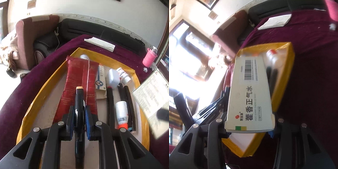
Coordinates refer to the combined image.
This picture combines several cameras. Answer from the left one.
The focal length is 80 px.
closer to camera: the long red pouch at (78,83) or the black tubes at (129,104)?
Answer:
the long red pouch
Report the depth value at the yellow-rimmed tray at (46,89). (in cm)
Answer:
approximately 12.7 centimetres
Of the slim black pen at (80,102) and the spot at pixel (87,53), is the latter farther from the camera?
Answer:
yes
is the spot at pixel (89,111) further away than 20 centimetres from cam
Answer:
no
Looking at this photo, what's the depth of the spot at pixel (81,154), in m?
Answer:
approximately 0.072 metres
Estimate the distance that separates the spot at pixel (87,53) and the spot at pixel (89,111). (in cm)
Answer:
approximately 21.0 centimetres
